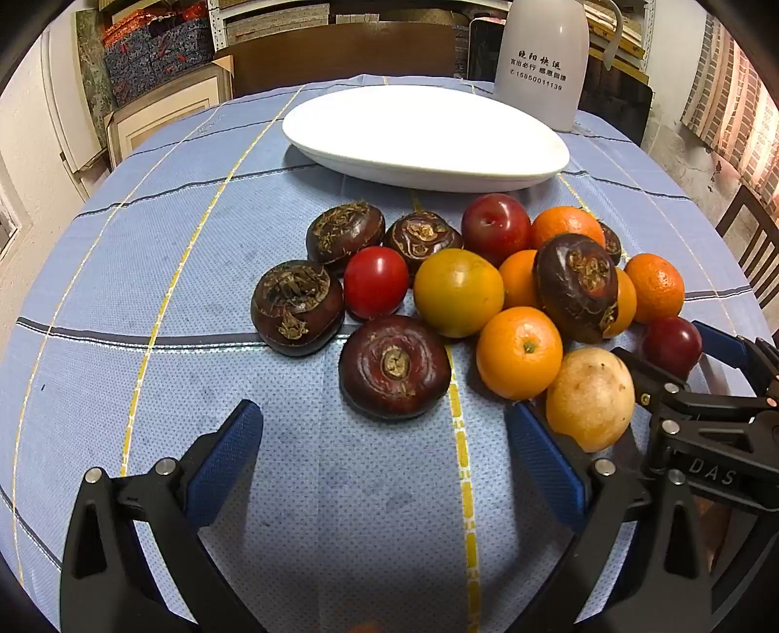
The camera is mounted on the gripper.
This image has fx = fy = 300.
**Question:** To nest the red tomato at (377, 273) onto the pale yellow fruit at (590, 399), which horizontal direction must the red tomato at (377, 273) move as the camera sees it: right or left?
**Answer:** Right.

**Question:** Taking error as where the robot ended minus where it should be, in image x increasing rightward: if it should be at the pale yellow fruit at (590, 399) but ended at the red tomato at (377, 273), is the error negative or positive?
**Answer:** Negative.

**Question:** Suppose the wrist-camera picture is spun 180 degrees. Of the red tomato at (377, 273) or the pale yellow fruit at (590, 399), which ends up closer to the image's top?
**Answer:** The pale yellow fruit.

